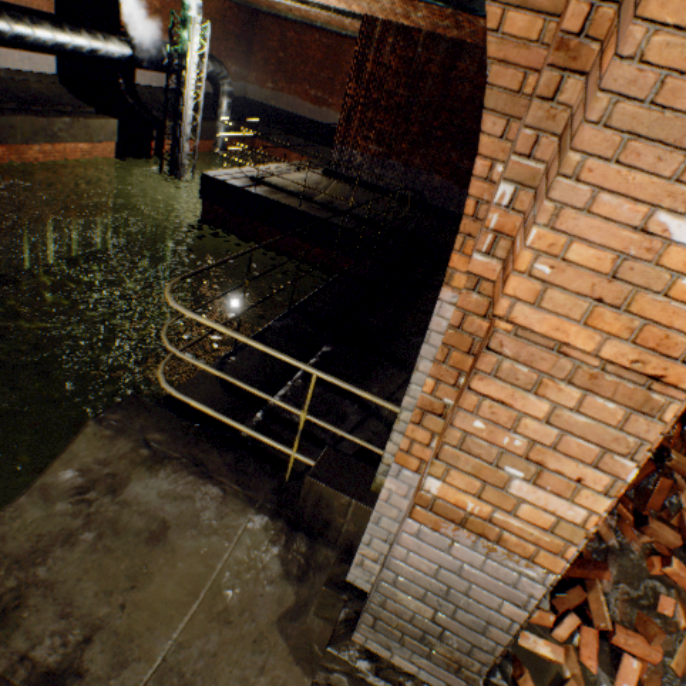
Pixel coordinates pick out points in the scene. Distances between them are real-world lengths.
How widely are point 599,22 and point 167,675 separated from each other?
3.55 meters

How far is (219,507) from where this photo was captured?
3.34 metres

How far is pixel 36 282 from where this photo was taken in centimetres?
1362

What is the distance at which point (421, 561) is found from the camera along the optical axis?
7.33 feet

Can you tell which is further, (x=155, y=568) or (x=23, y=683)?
(x=155, y=568)

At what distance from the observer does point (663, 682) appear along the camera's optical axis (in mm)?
3284

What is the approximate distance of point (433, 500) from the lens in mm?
2057

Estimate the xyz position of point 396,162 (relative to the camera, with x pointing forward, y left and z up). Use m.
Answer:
(11.58, -1.42, 4.78)

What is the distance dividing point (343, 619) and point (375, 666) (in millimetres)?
278

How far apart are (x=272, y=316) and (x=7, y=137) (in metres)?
7.86

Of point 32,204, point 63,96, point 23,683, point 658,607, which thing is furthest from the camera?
point 63,96

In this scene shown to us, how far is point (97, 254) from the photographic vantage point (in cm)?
1540

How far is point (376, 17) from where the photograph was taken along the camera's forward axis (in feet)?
33.9

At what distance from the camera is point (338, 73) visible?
2046 cm

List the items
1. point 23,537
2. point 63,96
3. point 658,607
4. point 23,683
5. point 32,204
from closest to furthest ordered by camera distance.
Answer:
point 23,683 → point 23,537 → point 658,607 → point 32,204 → point 63,96

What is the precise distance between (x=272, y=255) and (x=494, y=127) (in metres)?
10.1

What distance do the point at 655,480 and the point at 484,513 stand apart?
2621mm

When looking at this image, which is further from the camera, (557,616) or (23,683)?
(557,616)

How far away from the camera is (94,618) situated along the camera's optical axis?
113 inches

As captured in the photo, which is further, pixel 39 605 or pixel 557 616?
pixel 557 616

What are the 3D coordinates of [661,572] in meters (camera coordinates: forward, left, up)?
(3.51, -2.43, -1.73)

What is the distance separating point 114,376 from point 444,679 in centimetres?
1145

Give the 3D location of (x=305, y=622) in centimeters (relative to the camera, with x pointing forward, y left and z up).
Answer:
(299, 22, -171)
